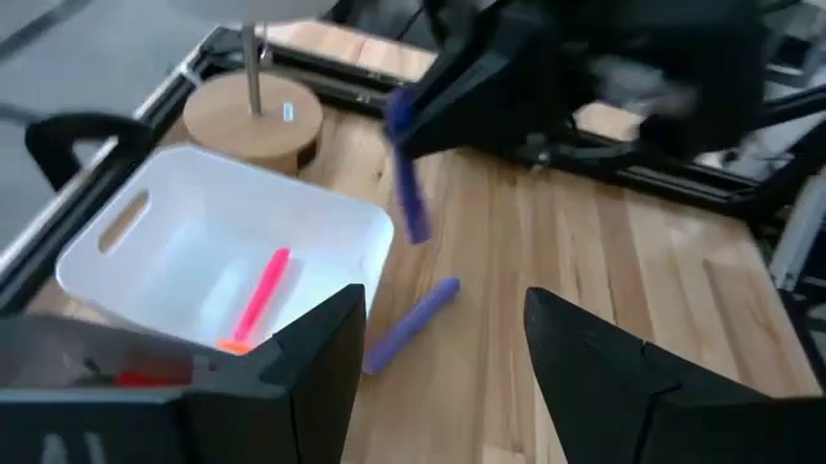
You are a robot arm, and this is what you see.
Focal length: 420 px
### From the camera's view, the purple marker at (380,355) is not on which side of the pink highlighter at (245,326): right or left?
Left

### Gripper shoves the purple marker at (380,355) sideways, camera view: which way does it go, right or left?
Left

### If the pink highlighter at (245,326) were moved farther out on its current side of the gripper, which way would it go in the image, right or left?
Left

